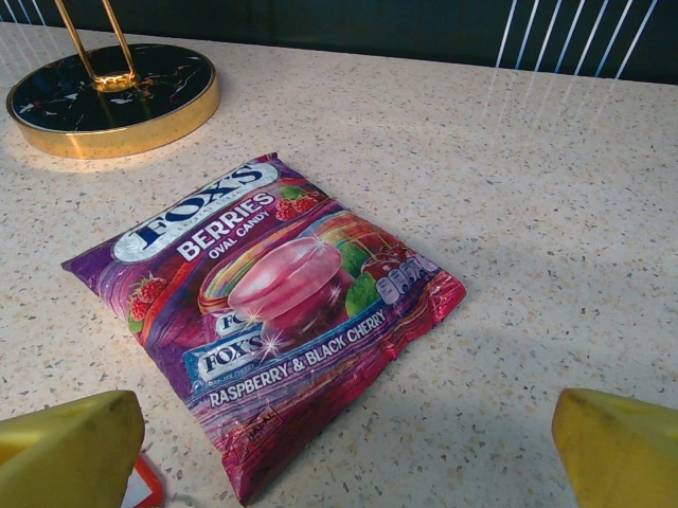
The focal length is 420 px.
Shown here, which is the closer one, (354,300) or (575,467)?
(575,467)

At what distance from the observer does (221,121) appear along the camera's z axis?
0.327m

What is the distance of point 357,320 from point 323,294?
0.017 m

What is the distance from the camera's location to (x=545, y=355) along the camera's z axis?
189 millimetres

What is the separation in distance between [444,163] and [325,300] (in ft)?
0.542

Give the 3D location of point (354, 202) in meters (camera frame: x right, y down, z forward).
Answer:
(0.009, -0.035, 0.261)

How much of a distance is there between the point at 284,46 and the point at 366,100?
14.8 cm

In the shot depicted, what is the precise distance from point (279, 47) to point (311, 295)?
1.187 ft

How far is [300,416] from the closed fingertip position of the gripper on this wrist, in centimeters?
6.6

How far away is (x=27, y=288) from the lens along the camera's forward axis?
0.214 m

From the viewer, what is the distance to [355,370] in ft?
0.540

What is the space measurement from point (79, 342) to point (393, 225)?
0.173 meters

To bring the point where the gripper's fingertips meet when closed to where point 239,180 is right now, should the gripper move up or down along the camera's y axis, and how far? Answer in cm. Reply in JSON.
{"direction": "up", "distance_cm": 7.7}

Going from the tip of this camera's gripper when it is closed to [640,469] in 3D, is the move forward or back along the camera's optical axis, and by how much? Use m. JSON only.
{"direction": "back", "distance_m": 0.025}

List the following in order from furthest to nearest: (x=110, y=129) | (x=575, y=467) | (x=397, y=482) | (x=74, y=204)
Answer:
(x=110, y=129) > (x=74, y=204) > (x=397, y=482) > (x=575, y=467)

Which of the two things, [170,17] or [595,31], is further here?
[170,17]

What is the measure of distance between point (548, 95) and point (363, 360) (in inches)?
12.37

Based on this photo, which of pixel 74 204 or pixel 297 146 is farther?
pixel 297 146

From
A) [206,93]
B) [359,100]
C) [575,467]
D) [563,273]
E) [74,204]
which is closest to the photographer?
[575,467]

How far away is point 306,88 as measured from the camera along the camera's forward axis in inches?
14.31

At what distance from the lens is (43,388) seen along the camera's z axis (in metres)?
0.178

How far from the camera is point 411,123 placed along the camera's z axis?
0.325 m

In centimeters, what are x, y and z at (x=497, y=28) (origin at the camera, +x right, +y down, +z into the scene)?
(14.6, -21.5, 38.3)

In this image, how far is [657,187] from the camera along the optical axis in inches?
10.73

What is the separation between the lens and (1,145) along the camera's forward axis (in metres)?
0.303

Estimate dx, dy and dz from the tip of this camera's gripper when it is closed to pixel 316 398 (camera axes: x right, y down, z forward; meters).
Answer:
(-0.011, 0.018, 0.062)

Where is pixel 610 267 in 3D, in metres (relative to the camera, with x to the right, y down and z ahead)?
(0.148, 0.005, 0.225)
